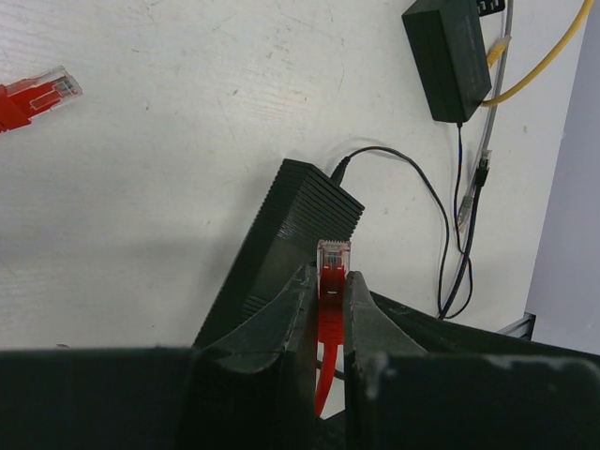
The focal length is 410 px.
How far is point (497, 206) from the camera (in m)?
0.553
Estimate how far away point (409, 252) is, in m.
0.413
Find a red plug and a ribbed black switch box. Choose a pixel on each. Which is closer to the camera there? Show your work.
Red plug: at (2, 110), depth ≈ 15.7 cm
Ribbed black switch box: at (441, 21), depth ≈ 31.1 cm
Comparison: 15.7 < 31.1
Answer: red plug
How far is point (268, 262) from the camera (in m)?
0.248
